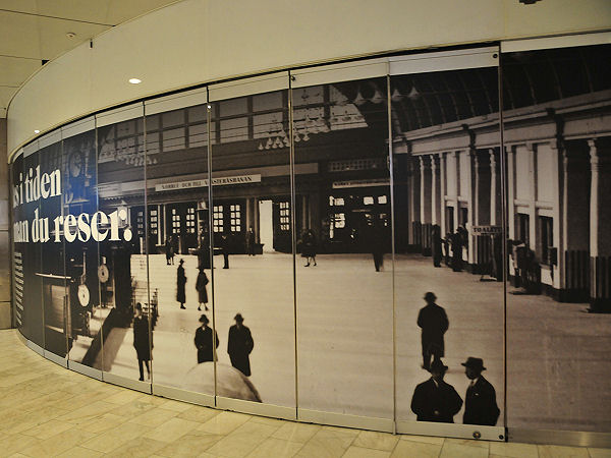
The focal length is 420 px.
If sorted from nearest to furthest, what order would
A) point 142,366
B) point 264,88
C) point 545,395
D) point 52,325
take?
point 545,395 < point 264,88 < point 142,366 < point 52,325

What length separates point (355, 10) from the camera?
12.5ft

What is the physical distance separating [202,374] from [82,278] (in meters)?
2.39

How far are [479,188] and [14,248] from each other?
8550mm

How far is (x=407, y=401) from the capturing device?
146 inches

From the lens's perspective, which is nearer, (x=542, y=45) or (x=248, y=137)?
(x=542, y=45)

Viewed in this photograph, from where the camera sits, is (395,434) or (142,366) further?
(142,366)

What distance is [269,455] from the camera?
3438mm

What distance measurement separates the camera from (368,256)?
151 inches

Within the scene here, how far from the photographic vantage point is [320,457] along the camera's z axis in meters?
3.37

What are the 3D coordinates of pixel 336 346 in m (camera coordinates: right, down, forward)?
(0.29, 1.09, 3.89)

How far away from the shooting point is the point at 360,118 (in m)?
3.83

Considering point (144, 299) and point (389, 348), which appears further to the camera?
point (144, 299)

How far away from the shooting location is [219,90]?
4.35 meters

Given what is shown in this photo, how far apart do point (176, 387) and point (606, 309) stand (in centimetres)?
422

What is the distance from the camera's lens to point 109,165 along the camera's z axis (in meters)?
5.21

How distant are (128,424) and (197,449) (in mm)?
951

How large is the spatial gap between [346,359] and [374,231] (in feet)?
3.97

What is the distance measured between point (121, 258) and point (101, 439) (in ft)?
6.73

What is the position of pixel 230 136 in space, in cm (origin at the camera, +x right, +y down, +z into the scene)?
(-77, -95, 430)

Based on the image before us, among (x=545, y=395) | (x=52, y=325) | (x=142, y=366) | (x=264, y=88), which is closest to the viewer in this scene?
(x=545, y=395)

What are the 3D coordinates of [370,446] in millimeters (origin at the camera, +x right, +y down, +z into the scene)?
(543, 1827, 3516)

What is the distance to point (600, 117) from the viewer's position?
3.44 metres
